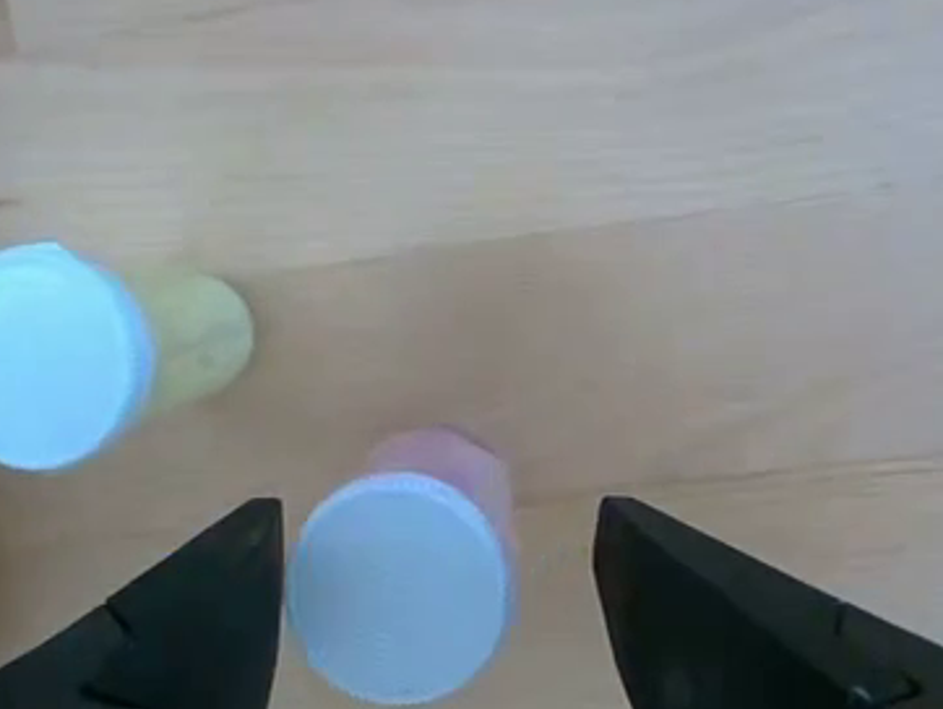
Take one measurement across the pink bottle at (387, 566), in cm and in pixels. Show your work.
True span ≈ 2.6 cm
Endpoints: (290, 566), (514, 566)
Apparent span = 514 - 290 = 224 px
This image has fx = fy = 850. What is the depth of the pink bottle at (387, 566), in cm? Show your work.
Distance from the camera = focal length · true span / apparent span = 850 · 2.6 / 224 = 9.9 cm
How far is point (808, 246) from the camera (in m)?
0.144
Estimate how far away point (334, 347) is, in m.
0.159
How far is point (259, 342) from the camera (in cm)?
16.2
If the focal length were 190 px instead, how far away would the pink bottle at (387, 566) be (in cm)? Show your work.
Distance from the camera = focal length · true span / apparent span = 190 · 2.6 / 224 = 2.2 cm
